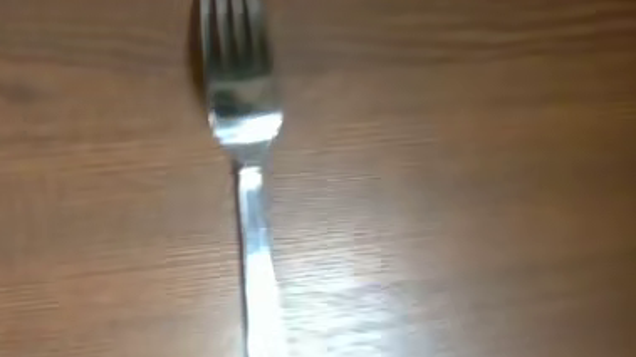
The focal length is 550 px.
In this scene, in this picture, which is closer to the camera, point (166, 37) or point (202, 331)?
point (166, 37)

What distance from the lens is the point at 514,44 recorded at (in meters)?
0.240

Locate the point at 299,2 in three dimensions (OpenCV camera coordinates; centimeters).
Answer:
(-0.8, -6.7, 21.0)

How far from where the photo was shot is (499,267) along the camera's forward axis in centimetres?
27.3

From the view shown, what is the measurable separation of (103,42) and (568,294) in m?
0.253

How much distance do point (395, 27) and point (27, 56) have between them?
140 mm

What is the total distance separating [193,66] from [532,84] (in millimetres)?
146

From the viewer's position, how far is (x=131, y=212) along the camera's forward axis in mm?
216

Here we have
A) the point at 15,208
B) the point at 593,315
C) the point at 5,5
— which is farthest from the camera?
the point at 593,315

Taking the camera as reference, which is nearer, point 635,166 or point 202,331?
point 202,331

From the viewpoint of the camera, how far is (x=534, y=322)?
0.291m

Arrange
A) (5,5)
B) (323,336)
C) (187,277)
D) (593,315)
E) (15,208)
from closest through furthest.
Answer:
(5,5) < (15,208) < (187,277) < (323,336) < (593,315)

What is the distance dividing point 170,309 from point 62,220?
0.198 ft

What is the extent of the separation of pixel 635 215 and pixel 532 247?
5.6 cm

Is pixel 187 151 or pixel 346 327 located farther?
pixel 346 327

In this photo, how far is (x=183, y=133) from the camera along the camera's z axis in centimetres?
21.3

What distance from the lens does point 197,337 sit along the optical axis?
0.791ft

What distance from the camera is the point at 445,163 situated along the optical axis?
0.248 metres

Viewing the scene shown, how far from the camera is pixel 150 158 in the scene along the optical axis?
212 millimetres

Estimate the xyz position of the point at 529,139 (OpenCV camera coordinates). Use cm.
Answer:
(9.5, -1.7, 25.6)

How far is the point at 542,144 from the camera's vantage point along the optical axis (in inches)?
10.18

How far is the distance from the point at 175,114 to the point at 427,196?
117 mm

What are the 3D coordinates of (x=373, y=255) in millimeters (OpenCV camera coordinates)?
(25, 36, 252)
